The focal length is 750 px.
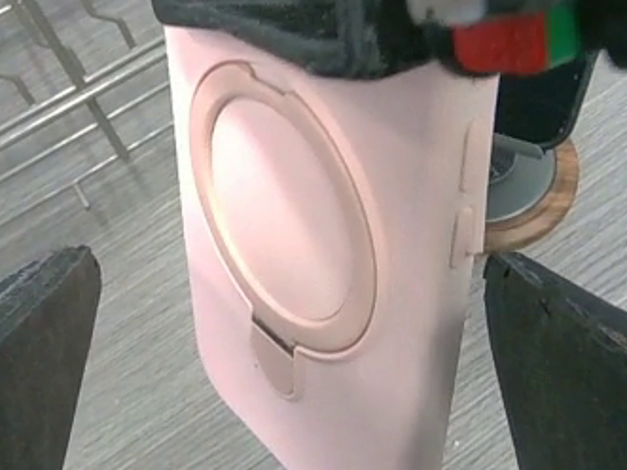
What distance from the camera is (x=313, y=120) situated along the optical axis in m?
0.11

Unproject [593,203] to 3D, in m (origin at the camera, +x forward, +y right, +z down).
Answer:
(0.346, 0.130, -0.015)

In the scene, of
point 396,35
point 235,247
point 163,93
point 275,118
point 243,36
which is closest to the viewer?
point 396,35

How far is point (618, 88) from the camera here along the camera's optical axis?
0.38 metres

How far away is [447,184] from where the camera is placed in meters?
0.10

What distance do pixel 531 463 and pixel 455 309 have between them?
0.108 ft

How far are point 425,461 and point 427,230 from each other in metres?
0.05

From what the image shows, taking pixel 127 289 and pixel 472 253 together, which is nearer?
pixel 472 253

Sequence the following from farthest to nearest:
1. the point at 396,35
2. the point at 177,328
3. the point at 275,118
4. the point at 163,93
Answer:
the point at 163,93
the point at 177,328
the point at 275,118
the point at 396,35

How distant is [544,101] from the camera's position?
0.898 ft

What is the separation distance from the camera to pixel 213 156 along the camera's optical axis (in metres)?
0.15

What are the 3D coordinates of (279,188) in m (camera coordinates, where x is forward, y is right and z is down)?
(0.131, -0.006, -0.008)

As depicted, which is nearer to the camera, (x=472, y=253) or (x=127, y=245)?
(x=472, y=253)

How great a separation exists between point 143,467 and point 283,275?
203mm

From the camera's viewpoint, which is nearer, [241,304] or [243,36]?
[243,36]

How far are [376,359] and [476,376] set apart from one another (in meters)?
0.20

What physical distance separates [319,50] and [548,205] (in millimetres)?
291

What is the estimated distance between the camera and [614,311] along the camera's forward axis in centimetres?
11.2

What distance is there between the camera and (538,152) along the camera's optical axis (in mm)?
276

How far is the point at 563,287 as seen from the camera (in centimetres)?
12.4

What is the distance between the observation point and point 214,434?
316mm

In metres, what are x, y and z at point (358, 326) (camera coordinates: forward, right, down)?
(0.128, 0.008, 0.015)

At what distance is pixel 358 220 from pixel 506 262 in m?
0.04
